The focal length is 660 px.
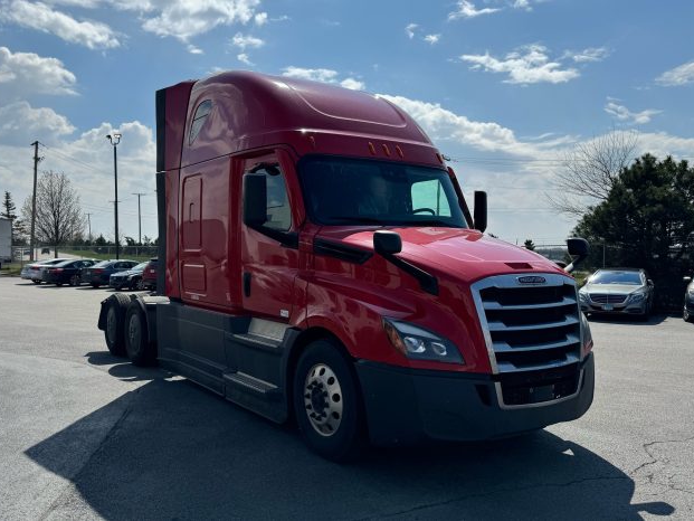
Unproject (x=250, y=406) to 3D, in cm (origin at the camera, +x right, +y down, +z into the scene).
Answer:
(-89, 135, 607)

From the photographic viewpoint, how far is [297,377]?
5465mm

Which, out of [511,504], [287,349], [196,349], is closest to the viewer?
[511,504]

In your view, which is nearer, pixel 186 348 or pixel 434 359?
pixel 434 359

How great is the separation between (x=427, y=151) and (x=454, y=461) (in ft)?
9.96

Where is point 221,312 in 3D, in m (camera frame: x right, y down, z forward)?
(-1.30, 0.54, 6.82)

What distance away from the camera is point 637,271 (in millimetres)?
19253

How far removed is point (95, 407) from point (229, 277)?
6.58 feet

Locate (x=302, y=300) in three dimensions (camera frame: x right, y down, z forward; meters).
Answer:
(-0.37, 0.33, 5.50)

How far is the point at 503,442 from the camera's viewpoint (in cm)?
576

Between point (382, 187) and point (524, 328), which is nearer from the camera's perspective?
point (524, 328)

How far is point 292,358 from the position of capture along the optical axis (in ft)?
18.4

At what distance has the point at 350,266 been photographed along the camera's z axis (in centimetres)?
511

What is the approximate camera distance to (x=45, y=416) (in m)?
6.46

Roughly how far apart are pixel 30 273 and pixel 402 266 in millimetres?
36615

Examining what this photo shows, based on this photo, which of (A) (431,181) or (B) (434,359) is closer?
(B) (434,359)

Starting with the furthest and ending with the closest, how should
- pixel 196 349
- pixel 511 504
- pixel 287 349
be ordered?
1. pixel 196 349
2. pixel 287 349
3. pixel 511 504

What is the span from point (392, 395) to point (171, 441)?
2.25m

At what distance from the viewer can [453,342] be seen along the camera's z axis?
4535 millimetres

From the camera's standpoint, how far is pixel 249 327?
6.40 meters

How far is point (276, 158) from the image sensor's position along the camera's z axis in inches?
237

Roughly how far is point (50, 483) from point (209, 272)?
290 centimetres

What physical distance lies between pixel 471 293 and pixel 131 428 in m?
3.50
